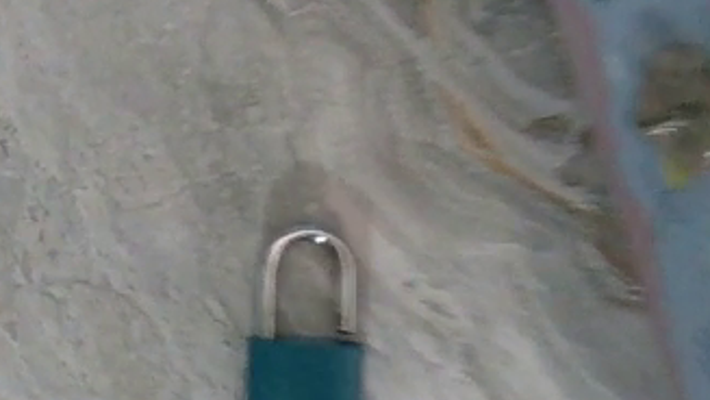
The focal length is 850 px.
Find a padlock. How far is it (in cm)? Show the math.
Pixel: (300, 377)
Endpoints: (247, 342), (362, 347)
Size in the image = √((362 - 247)² + (347 - 342)²) = 115 px
True size ≈ 2.4 cm
Distance from the camera = focal length · true size / size in the image = 850 · 2.4 / 115 = 17.7 cm
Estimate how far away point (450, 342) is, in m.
0.186
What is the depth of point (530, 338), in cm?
18.6
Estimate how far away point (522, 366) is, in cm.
18.6
